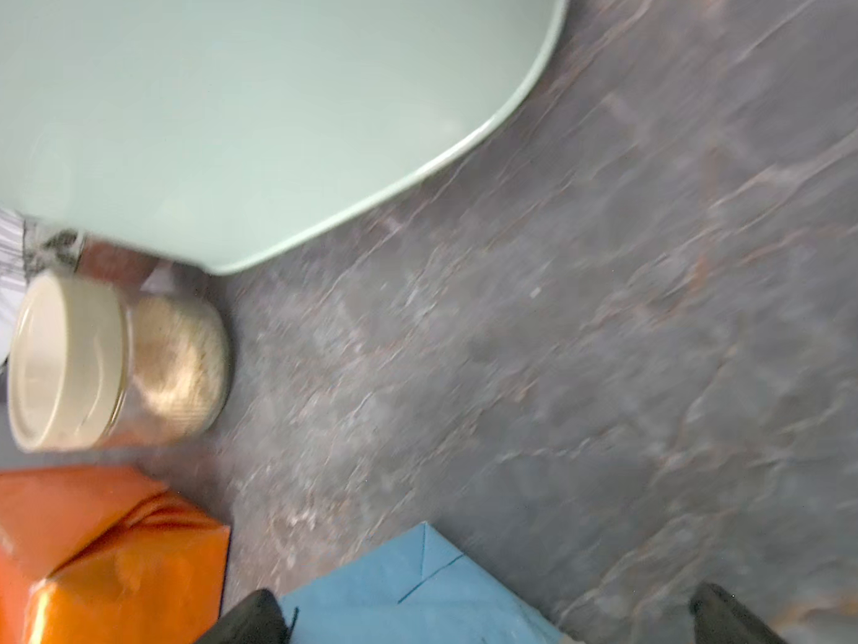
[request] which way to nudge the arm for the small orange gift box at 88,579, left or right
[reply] Left.
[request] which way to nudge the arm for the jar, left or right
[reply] Left.
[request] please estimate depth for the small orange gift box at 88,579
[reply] ~18.1cm.
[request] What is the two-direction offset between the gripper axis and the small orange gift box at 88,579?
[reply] Left 17.5cm, down 6.9cm.
